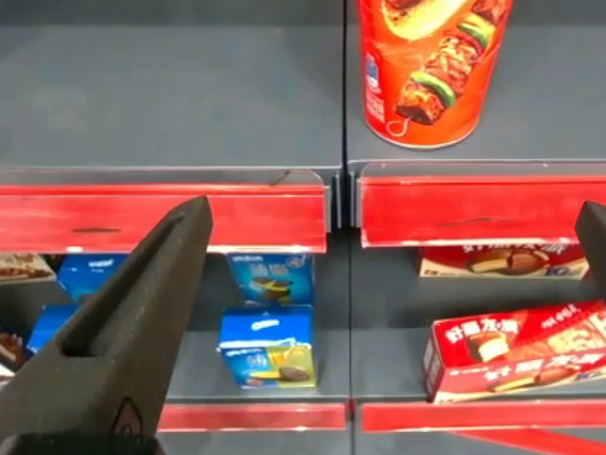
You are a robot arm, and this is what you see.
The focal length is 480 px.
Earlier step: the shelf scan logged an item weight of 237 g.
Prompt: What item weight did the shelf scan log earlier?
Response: The shelf scan logged an item weight of 237 g.

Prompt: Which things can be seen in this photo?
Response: There are grey shelves with red edge strips, a red can, red boxes, blue boxes and dark gripper fingers.

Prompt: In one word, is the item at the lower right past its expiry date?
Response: Unknown

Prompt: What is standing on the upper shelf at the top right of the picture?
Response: A red cylindrical can

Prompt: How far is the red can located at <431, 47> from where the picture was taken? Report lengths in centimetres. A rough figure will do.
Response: 21

